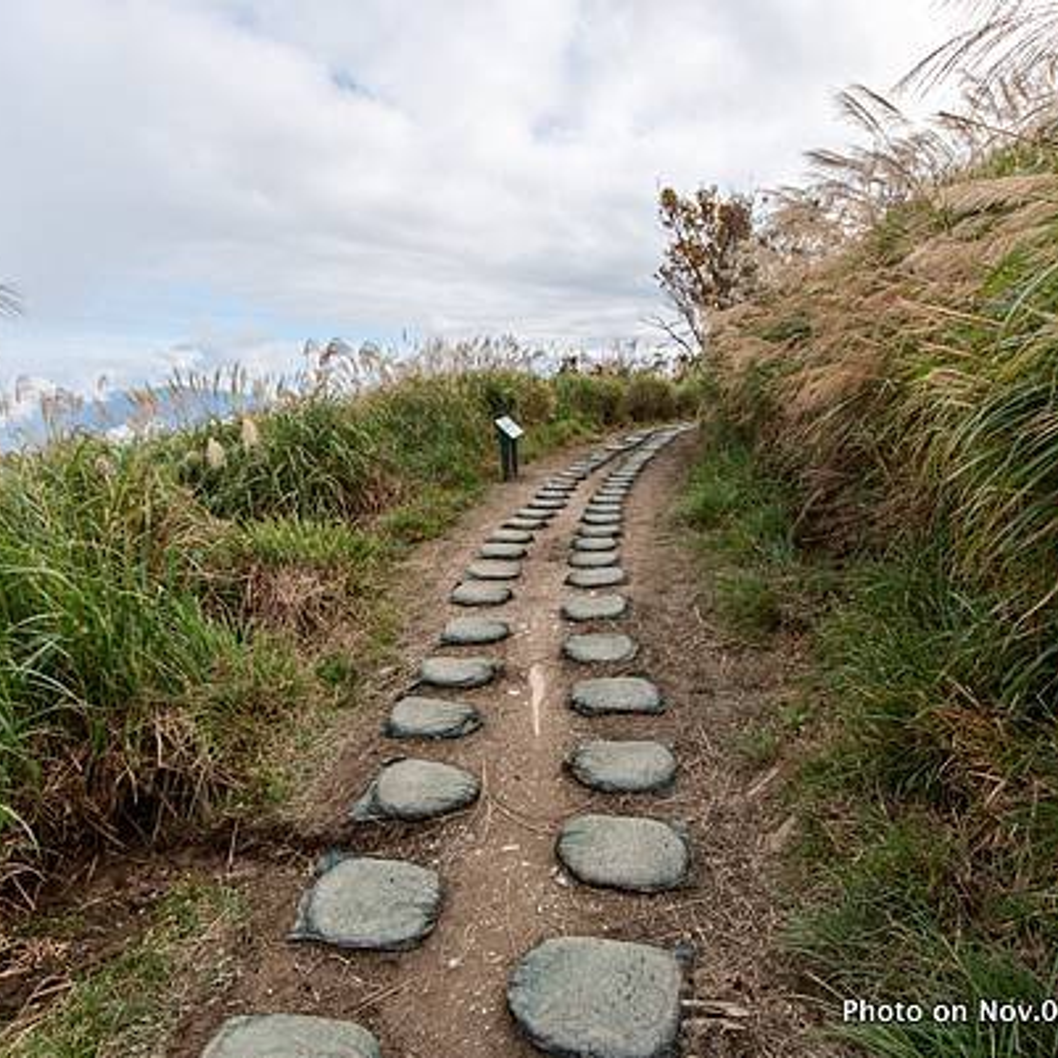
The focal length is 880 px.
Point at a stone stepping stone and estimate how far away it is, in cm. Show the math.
Pixel: (370, 906)
Opposite edges: (296, 911), (441, 898)
Apparent span = sqrt((441 - 296)^2 + (911 - 898)^2) = 146 px
Real span: about 38.0 cm
Depth = focal length * real span / apparent span = 880 * 38.0 / 146 = 229.0 cm
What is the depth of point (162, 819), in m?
2.615
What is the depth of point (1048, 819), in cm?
192.1
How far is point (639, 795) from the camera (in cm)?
276.3
